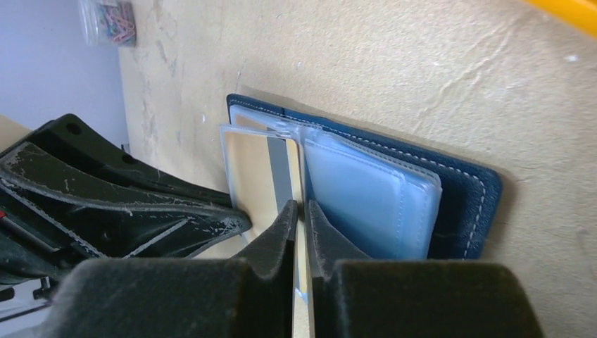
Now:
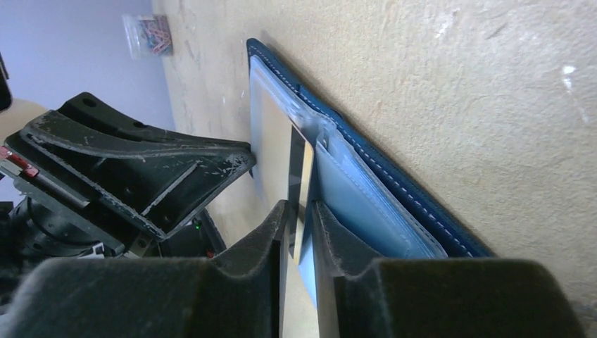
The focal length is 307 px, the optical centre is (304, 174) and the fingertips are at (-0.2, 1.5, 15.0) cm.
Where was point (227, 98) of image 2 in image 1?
[208, 118]
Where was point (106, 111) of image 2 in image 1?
[92, 140]
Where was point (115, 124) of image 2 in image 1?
[100, 158]
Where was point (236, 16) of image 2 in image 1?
[234, 47]
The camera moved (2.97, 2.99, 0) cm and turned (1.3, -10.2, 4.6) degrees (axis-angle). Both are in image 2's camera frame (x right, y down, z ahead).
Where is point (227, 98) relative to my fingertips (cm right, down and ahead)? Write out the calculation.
Match in image 1: (208, 118)
Lens distortion: small
With the camera's turn undone = (208, 118) rotated by (-1.3, 10.2, -4.6) degrees = (262, 133)
Disparity in x = 262 − 227 = 35 px
Pixels from centre = 262 − 304 = -42 px
Depth = (focal length × move right − pixels from centre × move ahead) / disparity = (307 × 2.97 − (-42) × 0) / 35 = (911.79 − 0) / 35 = 911.79 / 35 = 26.1 cm
Right of the camera = (x − centre x) × depth / focal length = (227 − 304) × 26.1 / 307 = -6.5 cm
Down from the camera = (y − centre y) × depth / focal length = (98 − 174) × 26.1 / 307 = -6.5 cm
Offset = (right, down, depth) − fingertips = (-6.5, -6.5, 26.1) − (-0.2, 1.5, 15.0) = (-6.3, -8.0, 11.1) cm
Would the fingertips close on that exact spot? no
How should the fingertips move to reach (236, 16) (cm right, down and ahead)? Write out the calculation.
Match in image 1: (234, 47)
Lens distortion: small
With the camera's turn undone = (234, 47) rotated by (-1.3, 10.2, -4.6) degrees = (281, 62)
Disparity in y = 62 − 16 = 46 px
Pixels from centre = 62 − 174 = -112 px
Depth = (focal length × move down − pixels from centre × move ahead) / disparity = (307 × 2.99 − (-112) × 0) / 46 = (917.93 − 0) / 46 = 917.93 / 46 = 20.0 cm
Right of the camera = (x − centre x) × depth / focal length = (236 − 304) × 20.0 / 307 = -4.4 cm
Down from the camera = (y − centre y) × depth / focal length = (16 − 174) × 20.0 / 307 = -10.3 cm
Offset = (right, down, depth) − fingertips = (-4.4, -10.3, 20.0) − (-0.2, 1.5, 15.0) = (-4.2, -11.8, 5.0) cm
Would the fingertips close on that exact spot? no
